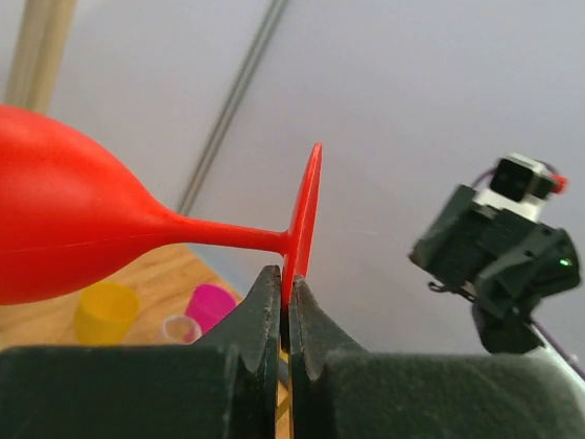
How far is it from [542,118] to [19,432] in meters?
0.868

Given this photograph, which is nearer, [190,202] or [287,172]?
[287,172]

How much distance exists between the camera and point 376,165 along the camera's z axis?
88.5 centimetres

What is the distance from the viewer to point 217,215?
1.104 m

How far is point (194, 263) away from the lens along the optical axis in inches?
41.39

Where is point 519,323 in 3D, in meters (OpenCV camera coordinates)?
(0.266, 0.122, 0.475)

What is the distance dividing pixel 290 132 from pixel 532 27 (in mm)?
508

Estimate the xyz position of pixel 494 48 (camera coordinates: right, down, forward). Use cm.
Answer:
(37.0, -31.2, 75.0)

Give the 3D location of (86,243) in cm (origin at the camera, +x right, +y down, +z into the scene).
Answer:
(-6.7, 0.8, 13.0)

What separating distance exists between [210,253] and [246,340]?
1.079m

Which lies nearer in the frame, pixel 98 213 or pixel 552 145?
pixel 98 213

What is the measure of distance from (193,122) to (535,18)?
0.714 metres

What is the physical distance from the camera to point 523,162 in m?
0.424

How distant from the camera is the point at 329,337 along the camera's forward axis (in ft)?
0.279

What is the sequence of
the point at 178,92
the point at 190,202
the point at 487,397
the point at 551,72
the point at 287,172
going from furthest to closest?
the point at 190,202
the point at 287,172
the point at 178,92
the point at 551,72
the point at 487,397

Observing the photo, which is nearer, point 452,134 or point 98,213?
point 98,213

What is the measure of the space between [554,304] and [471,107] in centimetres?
40.7

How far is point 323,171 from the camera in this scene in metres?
0.945

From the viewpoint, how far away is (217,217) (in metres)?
1.106

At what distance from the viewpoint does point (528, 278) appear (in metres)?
0.387

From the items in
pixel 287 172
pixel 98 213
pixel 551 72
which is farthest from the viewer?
pixel 287 172

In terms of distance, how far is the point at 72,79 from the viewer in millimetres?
655

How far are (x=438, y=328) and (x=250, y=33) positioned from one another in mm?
781
